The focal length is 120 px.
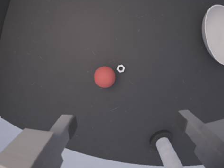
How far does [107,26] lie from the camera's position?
32.2cm

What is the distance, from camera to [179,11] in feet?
0.981

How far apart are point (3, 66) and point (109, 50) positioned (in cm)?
42.1

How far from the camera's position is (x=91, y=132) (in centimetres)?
40.7

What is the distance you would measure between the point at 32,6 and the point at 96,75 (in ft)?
1.090

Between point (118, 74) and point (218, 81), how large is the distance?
1.229ft

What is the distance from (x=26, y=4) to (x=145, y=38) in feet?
1.377

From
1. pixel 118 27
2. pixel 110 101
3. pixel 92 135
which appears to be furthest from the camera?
pixel 92 135

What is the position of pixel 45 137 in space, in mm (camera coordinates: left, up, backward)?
(34, -27, -54)

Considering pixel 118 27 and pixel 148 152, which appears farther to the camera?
pixel 148 152

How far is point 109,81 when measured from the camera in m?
0.305

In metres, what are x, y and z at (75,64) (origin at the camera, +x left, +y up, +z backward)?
(0.105, 0.056, -0.351)

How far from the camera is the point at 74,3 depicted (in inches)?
12.02

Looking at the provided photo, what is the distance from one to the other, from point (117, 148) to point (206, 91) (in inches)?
15.22

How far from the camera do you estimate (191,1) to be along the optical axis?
0.286m

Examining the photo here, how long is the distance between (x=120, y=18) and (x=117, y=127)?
1.103ft

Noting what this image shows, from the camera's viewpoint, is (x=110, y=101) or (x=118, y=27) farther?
(x=110, y=101)

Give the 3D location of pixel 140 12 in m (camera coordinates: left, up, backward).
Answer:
(-0.080, 0.203, -0.308)

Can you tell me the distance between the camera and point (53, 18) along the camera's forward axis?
31.7 cm

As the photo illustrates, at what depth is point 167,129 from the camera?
39.7cm

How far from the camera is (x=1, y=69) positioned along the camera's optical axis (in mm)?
360

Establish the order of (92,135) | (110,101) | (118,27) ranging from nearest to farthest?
1. (118,27)
2. (110,101)
3. (92,135)
